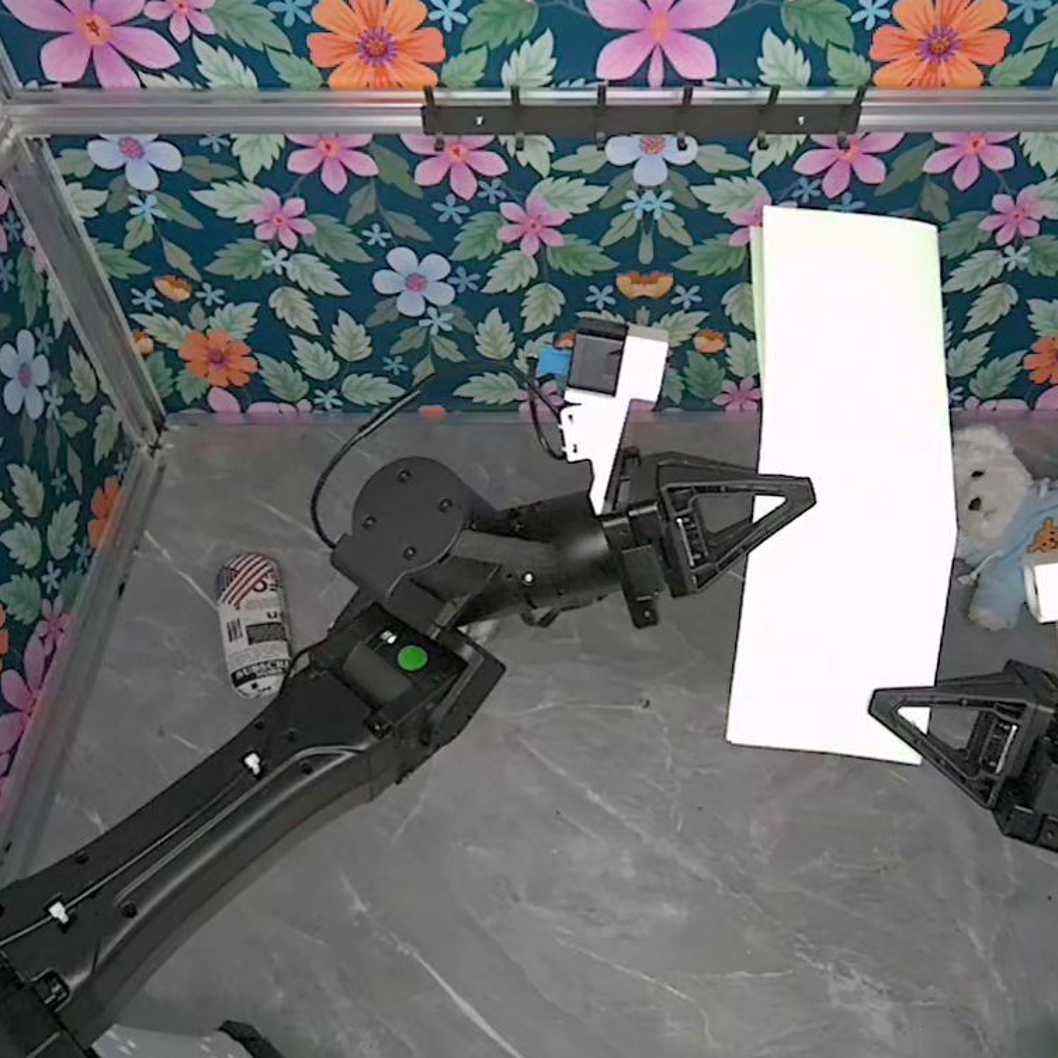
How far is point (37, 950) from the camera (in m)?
0.41
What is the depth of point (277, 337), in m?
1.17
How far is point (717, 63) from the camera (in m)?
0.94
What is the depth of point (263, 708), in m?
0.51
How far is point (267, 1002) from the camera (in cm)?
82.7
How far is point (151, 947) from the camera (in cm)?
43.7
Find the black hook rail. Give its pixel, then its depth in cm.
(517, 118), 94.1 cm
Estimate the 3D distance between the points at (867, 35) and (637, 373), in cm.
58.9
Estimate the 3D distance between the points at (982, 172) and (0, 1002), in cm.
102.4
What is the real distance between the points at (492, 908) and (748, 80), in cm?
77.0
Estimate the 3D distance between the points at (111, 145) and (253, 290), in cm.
19.4
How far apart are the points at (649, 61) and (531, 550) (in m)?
0.63
